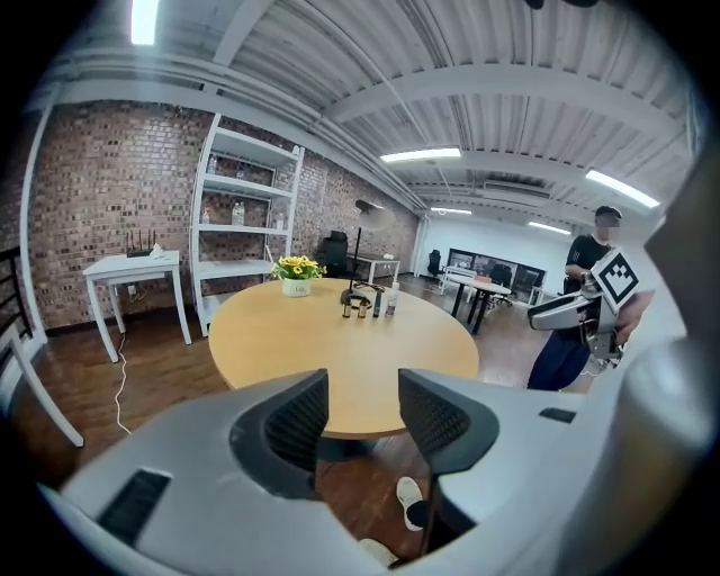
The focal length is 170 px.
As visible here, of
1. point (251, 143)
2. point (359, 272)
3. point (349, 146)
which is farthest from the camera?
point (359, 272)

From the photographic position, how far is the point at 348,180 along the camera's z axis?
119.94 inches

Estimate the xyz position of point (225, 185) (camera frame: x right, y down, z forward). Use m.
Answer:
(-1.300, -0.918, 1.195)

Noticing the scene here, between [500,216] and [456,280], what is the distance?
412.2cm

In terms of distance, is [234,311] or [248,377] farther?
[234,311]

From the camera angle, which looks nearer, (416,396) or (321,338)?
(416,396)

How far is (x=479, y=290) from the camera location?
8.143 ft

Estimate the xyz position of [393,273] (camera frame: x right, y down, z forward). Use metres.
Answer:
(0.970, -0.290, 5.597)

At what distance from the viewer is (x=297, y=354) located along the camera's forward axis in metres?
0.377

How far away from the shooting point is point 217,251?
166.4 centimetres

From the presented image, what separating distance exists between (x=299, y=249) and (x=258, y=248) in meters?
0.691

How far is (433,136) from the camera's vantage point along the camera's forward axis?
7.150ft

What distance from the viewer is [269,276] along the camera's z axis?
2279mm

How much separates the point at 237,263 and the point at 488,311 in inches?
194.35

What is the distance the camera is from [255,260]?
2.057 metres

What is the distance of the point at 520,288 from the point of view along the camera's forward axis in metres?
4.338

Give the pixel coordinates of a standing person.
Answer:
(590,254)

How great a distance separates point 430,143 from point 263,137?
2681 millimetres
